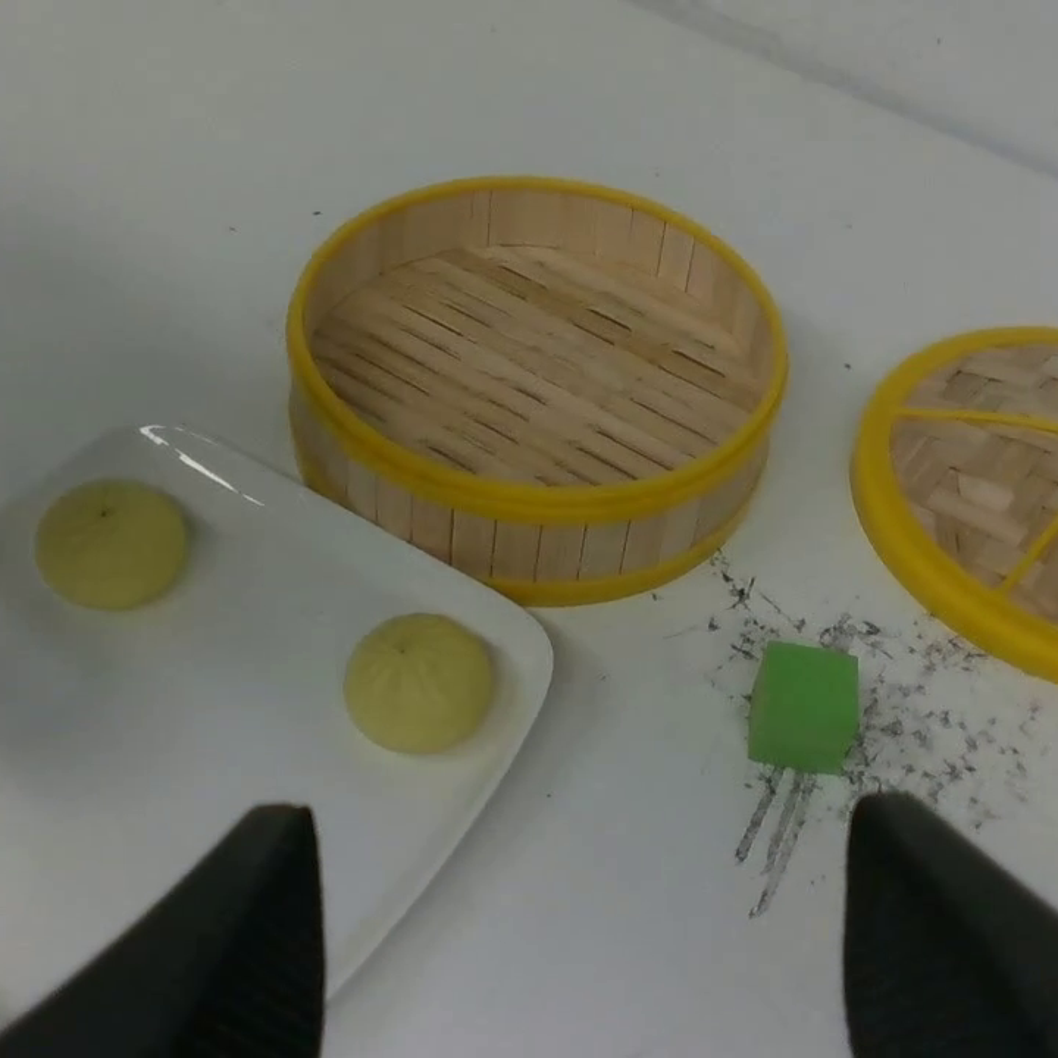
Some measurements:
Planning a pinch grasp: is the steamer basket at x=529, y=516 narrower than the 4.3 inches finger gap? No
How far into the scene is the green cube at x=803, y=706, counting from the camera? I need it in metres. 0.498
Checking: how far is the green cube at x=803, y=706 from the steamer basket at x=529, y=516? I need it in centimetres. 12.7
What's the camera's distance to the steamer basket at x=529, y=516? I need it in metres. 0.523
